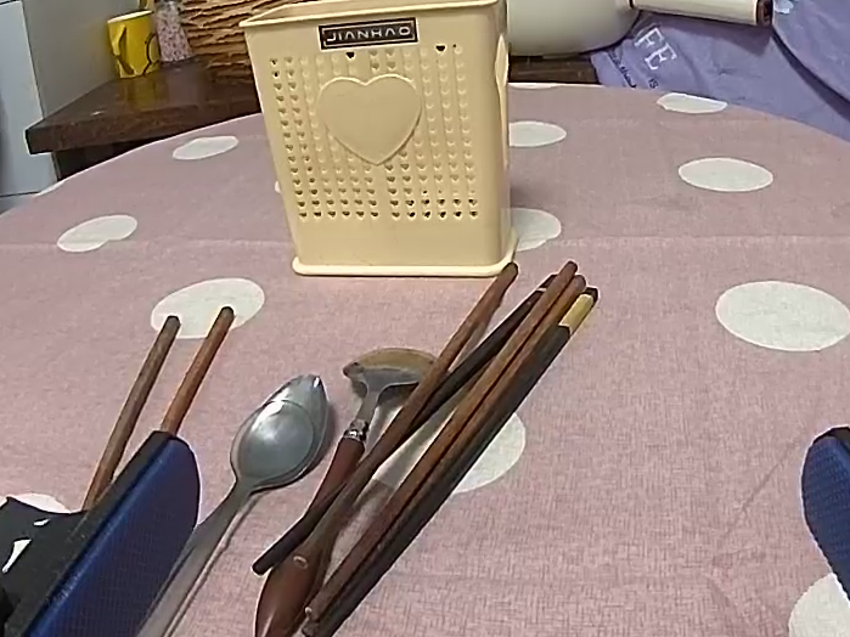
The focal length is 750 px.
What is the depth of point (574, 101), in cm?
75.9
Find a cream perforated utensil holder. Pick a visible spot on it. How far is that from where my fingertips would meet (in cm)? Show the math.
Where the fingertips would meet: pixel (501, 424), depth ≈ 12.9 cm
Cream perforated utensil holder: pixel (386, 105), depth ≈ 39.4 cm
Forward = object depth − fingertip depth = 39.4 − 12.9 = 26.5 cm
Right of the fingertips ≈ -6.0 cm
Down from the fingertips ≈ -9.7 cm
Total distance = √(forward² + right² + down²) = √(26.5² + (-6.0)² + (-9.7)²) = 28.9 cm
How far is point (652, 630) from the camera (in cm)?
20.3
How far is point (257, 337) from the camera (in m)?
0.383
